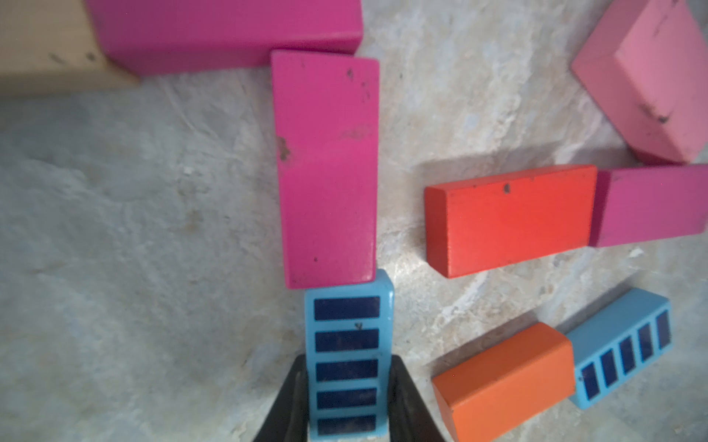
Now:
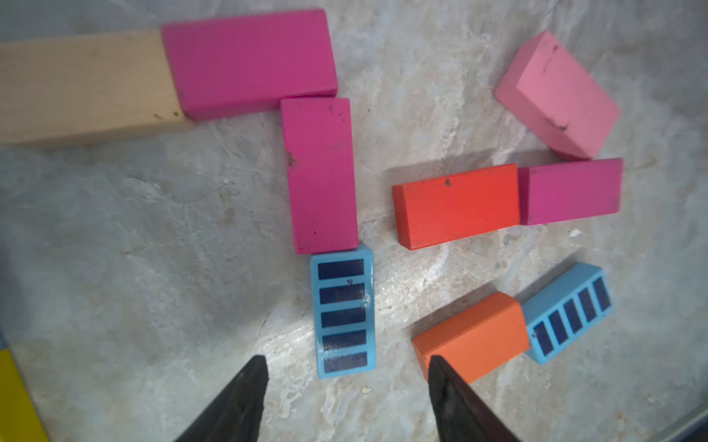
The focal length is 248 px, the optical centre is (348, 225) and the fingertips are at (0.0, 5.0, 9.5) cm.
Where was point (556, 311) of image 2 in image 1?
[609, 351]
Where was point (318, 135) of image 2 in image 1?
[328, 111]
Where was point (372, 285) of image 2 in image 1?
[392, 326]
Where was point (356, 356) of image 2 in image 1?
[361, 419]
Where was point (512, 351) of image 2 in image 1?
[554, 397]
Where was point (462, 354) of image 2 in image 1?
[497, 403]
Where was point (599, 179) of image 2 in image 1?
[692, 191]
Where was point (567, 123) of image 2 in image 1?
[669, 112]
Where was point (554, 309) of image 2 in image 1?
[608, 347]
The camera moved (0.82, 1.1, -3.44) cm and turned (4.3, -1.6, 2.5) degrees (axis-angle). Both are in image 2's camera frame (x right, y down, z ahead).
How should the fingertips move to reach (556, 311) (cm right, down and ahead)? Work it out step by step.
Same point in image 1: (609, 351)
Lens distortion: small
Corrected for the turn = (609, 351) rotated by (-4.3, 1.6, -2.5) degrees = (642, 367)
Parallax in x = 642 - 556 = 86 px
Pixels from centre = 642 - 348 = 294 px
Depth = (focal length * move right - pixels from centre * move ahead) / parallax = (248 * 0.82 - 294 * (-3.44)) / 86 = (203.36 - (-1011.36)) / 86 = 1214.72 / 86 = 14.1 cm
Right of the camera: about 11.8 cm
Down from the camera: about 4.6 cm
From the fingertips = (right, down, depth) - fingertips = (11.8, 4.6, 14.1) - (0.0, 5.0, 9.5) = (11.8, -0.4, 4.6) cm
Would the fingertips close on that exact spot? no
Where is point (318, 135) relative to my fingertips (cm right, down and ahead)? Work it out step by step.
Same point in image 1: (328, 111)
Lens distortion: small
Corrected for the turn = (328, 111) rotated by (-4.3, 1.6, -2.5) degrees = (331, 134)
Parallax in x = 331 - 318 = 13 px
Pixels from centre = 331 - 348 = -17 px
Depth = (focal length * move right - pixels from centre * move ahead) / parallax = (248 * 0.82 - (-17) * (-3.44)) / 13 = (203.36 - 58.48) / 13 = 144.88 / 13 = 11.1 cm
Right of the camera: about -1.4 cm
Down from the camera: about -3.8 cm
From the fingertips = (right, down, depth) - fingertips = (-1.4, -3.8, 11.1) - (0.0, 5.0, 9.5) = (-1.4, -8.8, 1.6) cm
Would the fingertips close on that exact spot? no
